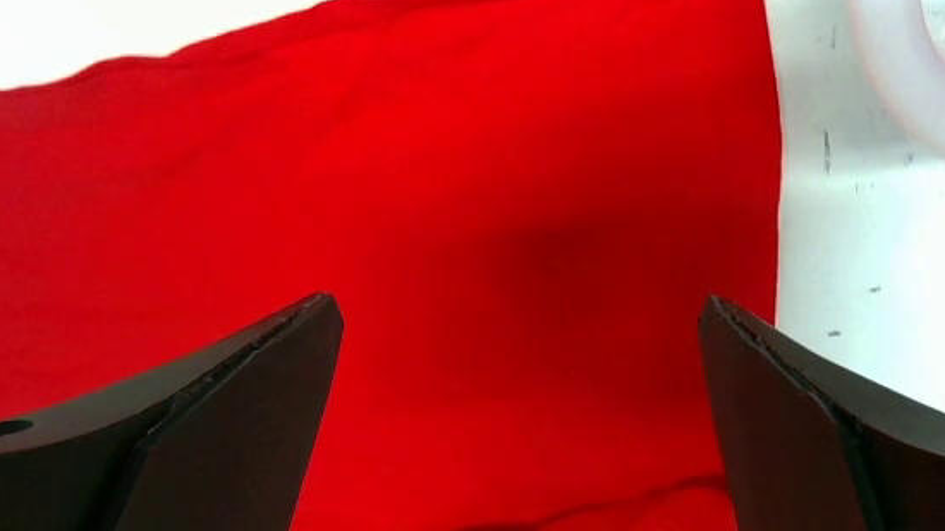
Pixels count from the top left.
I need to know whether the red cloth at x=518, y=160 is less than 5.6 cm from the hand's fingertips.
Answer: No
